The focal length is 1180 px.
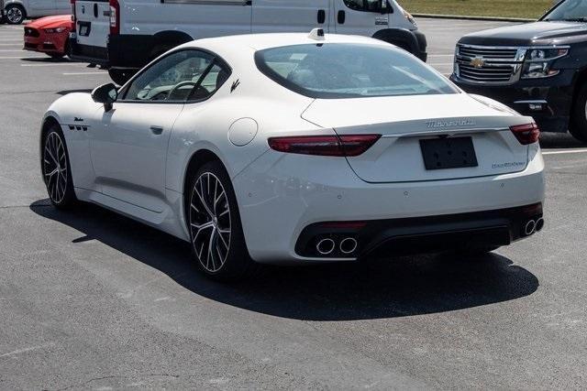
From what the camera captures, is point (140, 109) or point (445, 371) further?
point (140, 109)

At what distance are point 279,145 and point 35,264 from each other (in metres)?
1.96

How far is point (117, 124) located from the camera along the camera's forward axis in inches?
317

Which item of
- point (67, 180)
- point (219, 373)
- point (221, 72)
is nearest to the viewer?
point (219, 373)

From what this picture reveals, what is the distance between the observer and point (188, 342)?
5.72 m

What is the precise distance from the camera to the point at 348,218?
625cm

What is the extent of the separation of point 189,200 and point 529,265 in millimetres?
2167

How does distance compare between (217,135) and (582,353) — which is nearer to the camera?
(582,353)

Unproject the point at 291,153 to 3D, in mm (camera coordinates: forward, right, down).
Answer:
(6301, -12, -225)

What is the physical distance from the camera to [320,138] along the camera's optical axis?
6.24 metres

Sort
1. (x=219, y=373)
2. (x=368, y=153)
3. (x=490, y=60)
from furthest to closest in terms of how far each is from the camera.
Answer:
(x=490, y=60)
(x=368, y=153)
(x=219, y=373)

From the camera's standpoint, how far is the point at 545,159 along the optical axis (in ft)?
39.4

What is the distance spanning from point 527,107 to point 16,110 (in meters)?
6.79

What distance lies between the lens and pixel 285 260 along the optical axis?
644 centimetres

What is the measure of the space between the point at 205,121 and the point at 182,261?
0.99 m

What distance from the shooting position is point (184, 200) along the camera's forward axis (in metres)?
7.23

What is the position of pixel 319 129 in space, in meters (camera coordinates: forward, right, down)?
(6.26, 0.14, -0.35)

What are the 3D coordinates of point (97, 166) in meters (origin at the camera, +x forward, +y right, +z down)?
(8.38, -1.39, -0.21)

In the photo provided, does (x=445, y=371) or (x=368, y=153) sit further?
(x=368, y=153)

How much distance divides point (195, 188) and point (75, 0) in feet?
39.7

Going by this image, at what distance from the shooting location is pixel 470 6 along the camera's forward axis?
48.3 m

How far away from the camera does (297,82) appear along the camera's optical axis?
6906 mm

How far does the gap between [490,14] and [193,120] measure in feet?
121
